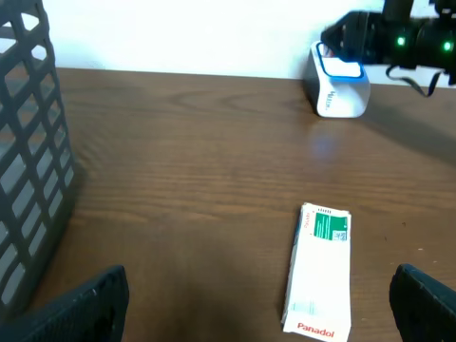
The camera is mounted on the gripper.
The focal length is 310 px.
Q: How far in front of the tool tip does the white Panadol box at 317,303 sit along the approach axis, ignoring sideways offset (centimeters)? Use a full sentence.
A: Looking down the gripper's axis, the fingertips are behind the white Panadol box at 317,303 by 11.0 cm.
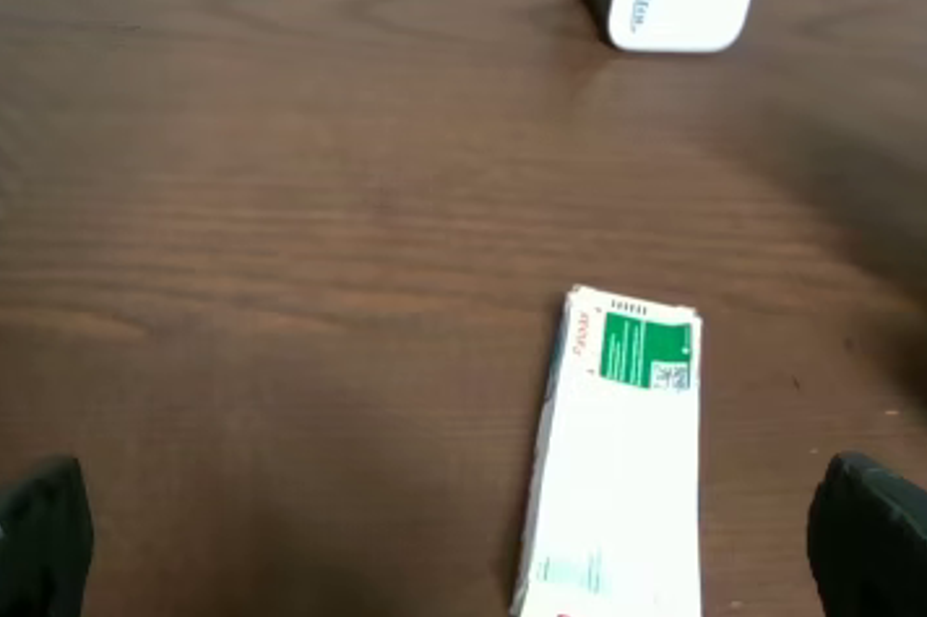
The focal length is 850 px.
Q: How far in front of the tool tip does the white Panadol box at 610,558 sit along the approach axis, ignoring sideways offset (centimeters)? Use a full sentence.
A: Looking down the gripper's axis, the fingertips are behind the white Panadol box at 610,558 by 11.1 cm.
